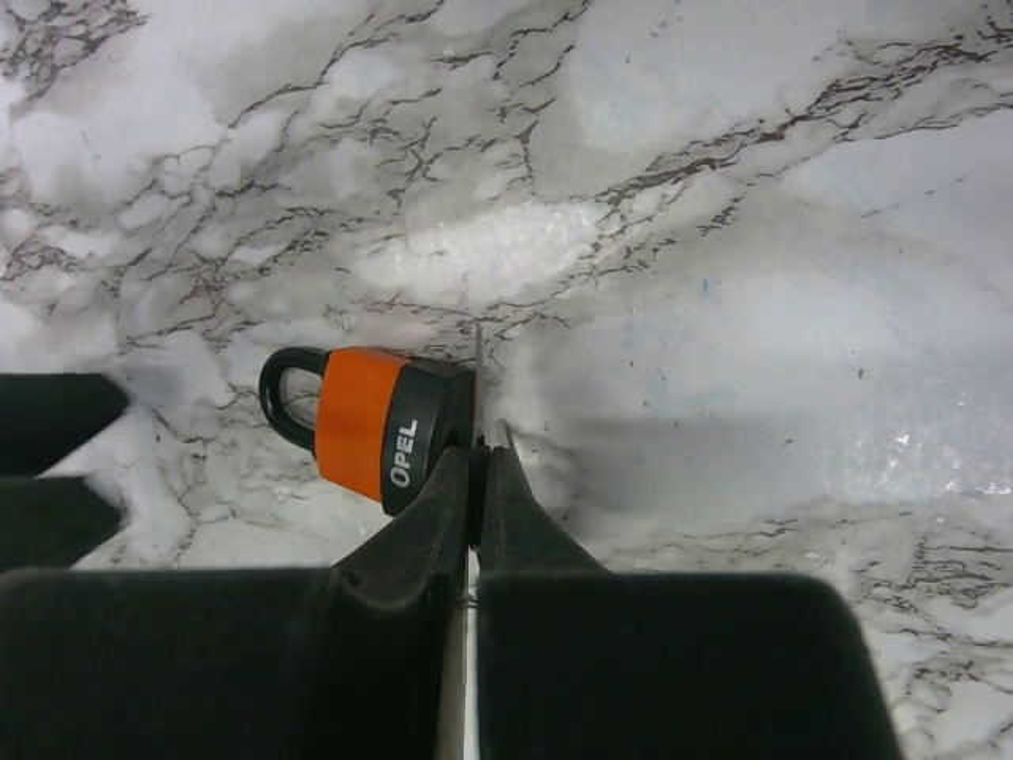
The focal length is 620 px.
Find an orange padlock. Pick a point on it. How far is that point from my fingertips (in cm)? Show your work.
Where the fingertips would meet: pixel (485, 465), depth ≈ 14.9 cm
Orange padlock: pixel (391, 410), depth ≈ 17.0 cm
Ahead = object depth - fingertip depth = 17.0 - 14.9 = 2.1 cm
Right of the fingertips ≈ -2.6 cm
Down from the fingertips ≈ -1.2 cm
Straight-line distance = √(ahead² + right² + down²) = √(2.1² + (-2.6)² + (-1.2)²) = 3.6 cm
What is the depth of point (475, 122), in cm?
17.0
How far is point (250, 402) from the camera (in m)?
0.215
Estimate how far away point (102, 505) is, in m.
0.121
